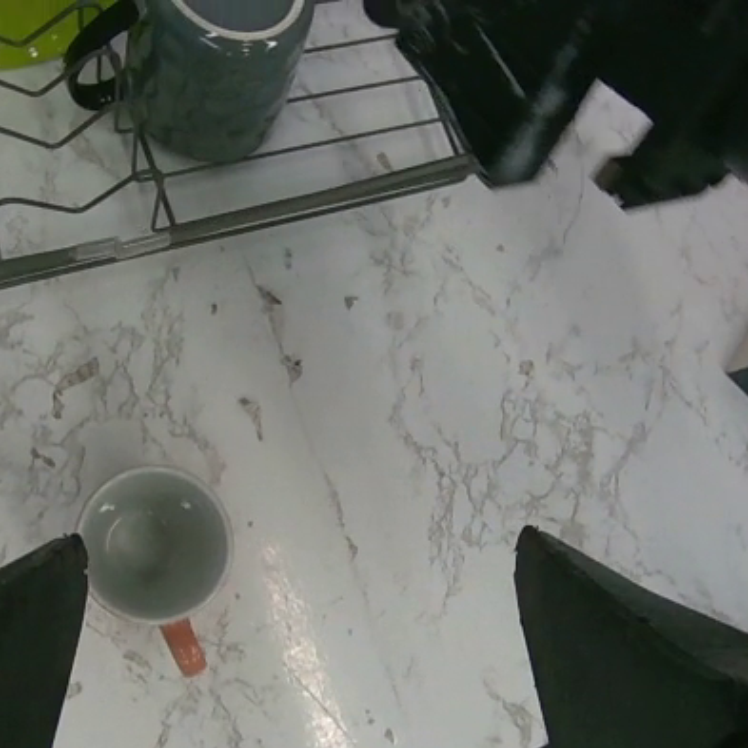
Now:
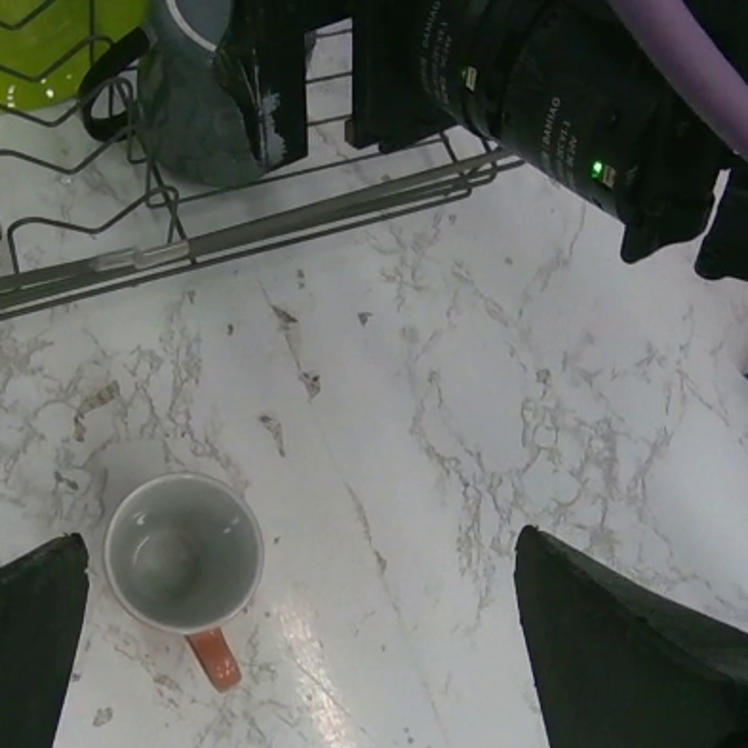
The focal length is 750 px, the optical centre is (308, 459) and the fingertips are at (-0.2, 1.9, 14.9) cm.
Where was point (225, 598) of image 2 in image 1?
[195, 586]
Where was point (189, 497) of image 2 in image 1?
[164, 488]
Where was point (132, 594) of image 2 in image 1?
[105, 581]
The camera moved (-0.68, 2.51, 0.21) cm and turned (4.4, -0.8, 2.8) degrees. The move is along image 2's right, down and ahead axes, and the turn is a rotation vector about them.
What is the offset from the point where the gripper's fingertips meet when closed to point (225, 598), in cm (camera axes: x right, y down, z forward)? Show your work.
In image 1: (195, 586)
Lens distortion: small
Without the rotation = (195, 586) rotated by (-4.4, 0.8, -2.8) degrees = (212, 651)
Shift in y = 651 - 598 = 53 px
Pixels from centre = 651 - 459 = 192 px
Depth = (focal length · move down - pixels from centre · move ahead) / shift = (750 · 2.51 - 192 · 0.21) / 53 = (1882.5 - 40.32) / 53 = 1842.18 / 53 = 34.8 cm
Right of the camera = (x - centre x) · depth / focal length = (225 - 308) · 34.8 / 750 = -3.9 cm
Down from the camera = (y - centre y) · depth / focal length = (598 - 459) · 34.8 / 750 = 6.4 cm
From the fingertips = (right, down, depth) - fingertips = (-3.9, 6.4, 34.8) - (-0.2, 1.9, 14.9) = (-3.7, 4.5, 19.9) cm
Between the fingers? no
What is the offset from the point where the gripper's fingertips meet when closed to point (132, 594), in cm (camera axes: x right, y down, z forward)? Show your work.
In image 1: (105, 581)
Lens distortion: small
Without the rotation = (105, 581) rotated by (-4.4, 0.8, -2.8) degrees = (121, 650)
Shift in y = 650 - 594 = 56 px
Pixels from centre = 650 - 459 = 191 px
Depth = (focal length · move down - pixels from centre · move ahead) / shift = (750 · 2.51 - 191 · 0.21) / 56 = (1882.5 - 40.11) / 56 = 1842.39 / 56 = 32.9 cm
Right of the camera = (x - centre x) · depth / focal length = (132 - 308) · 32.9 / 750 = -7.7 cm
Down from the camera = (y - centre y) · depth / focal length = (594 - 459) · 32.9 / 750 = 5.9 cm
From the fingertips = (right, down, depth) - fingertips = (-7.7, 5.9, 32.9) - (-0.2, 1.9, 14.9) = (-7.5, 4.0, 18.0) cm
Between the fingers? no
